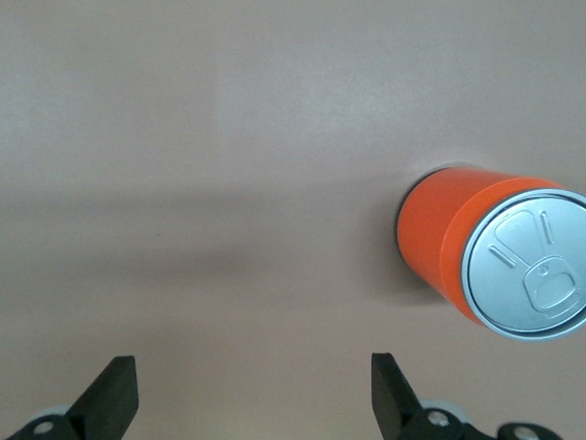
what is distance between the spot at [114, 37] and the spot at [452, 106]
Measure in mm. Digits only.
488

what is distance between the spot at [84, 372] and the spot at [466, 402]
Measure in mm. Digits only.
629

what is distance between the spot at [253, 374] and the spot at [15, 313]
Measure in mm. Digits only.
385

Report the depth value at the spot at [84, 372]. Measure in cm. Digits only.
63.1

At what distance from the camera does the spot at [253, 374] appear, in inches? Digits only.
25.4

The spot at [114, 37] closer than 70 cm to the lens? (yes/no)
yes

